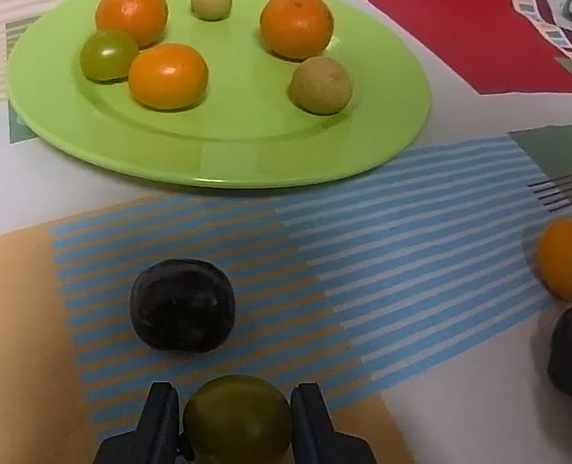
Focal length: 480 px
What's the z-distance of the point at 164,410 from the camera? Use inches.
3.9
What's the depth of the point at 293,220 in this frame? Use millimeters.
184
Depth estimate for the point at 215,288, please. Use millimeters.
131
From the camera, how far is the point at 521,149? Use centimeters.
25.5
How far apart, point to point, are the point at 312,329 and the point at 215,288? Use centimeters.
4.0
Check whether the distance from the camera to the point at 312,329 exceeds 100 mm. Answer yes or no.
yes
